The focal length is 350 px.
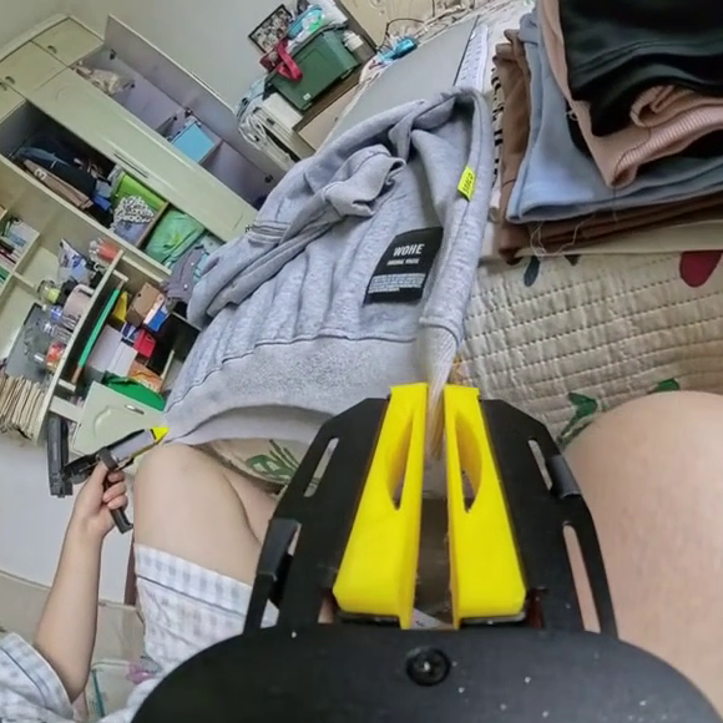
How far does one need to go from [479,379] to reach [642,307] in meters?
0.145

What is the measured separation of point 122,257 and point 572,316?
2.815 m

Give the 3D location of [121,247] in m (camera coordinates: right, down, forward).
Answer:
(-1.710, -0.818, 2.177)

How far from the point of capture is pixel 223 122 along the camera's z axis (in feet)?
8.791

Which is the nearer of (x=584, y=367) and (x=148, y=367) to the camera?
(x=584, y=367)

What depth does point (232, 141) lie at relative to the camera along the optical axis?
112.45 inches

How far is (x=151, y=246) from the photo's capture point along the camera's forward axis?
2.417m

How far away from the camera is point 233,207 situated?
286.6 centimetres

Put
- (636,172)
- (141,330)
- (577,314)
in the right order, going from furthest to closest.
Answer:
(141,330)
(577,314)
(636,172)

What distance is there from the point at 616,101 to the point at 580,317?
0.158m

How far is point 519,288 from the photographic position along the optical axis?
0.262 m

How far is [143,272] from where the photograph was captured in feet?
7.636

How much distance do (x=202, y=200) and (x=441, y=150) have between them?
289.2cm

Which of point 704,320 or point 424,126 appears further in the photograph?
point 424,126

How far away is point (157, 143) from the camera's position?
237.9 centimetres

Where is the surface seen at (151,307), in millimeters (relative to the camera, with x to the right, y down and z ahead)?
(-1540, -414, 2384)

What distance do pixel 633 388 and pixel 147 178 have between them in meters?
3.165

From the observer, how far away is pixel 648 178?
16.0 cm

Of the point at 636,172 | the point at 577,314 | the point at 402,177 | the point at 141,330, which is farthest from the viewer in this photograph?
the point at 141,330

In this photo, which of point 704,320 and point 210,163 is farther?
point 210,163

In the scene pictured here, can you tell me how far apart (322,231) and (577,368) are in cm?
36.8

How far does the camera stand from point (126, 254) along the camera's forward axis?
2.227m

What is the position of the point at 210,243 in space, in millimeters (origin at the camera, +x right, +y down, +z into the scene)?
(-1260, -968, 2753)
